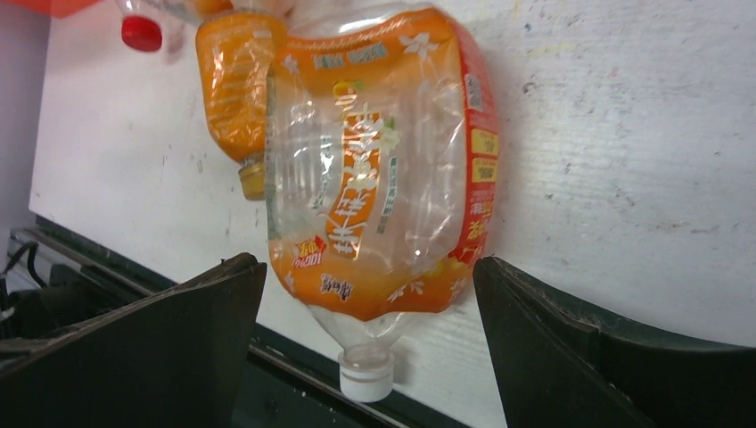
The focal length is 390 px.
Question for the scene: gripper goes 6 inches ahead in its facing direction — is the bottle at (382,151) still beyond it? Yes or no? no
